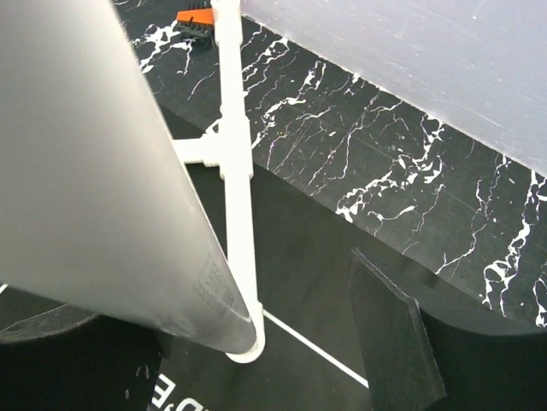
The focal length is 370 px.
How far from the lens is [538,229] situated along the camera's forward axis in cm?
38.0

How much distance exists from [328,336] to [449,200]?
192 mm

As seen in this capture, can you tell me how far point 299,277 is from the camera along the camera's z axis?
1.164ft

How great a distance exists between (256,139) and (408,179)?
17.2 centimetres

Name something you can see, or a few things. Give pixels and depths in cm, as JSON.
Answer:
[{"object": "upright pipe", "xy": [55, 163], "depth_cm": 4.5}]

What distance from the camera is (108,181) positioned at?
0.052 m

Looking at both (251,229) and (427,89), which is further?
(427,89)

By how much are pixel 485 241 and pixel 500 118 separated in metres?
0.131

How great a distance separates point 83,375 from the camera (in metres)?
0.069

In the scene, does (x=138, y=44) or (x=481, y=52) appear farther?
(x=138, y=44)

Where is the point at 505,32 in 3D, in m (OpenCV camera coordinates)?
(0.204, -0.151, 0.324)

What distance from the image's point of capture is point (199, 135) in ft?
1.360

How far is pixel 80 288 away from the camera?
62 millimetres

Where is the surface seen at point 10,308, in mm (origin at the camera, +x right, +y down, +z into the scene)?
(-244, 96, 338)

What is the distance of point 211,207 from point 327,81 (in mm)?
212

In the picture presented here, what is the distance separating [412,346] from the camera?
7.7 centimetres

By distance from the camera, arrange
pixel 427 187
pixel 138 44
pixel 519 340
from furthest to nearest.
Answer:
pixel 138 44 > pixel 427 187 > pixel 519 340

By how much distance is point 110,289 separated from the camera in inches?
2.64
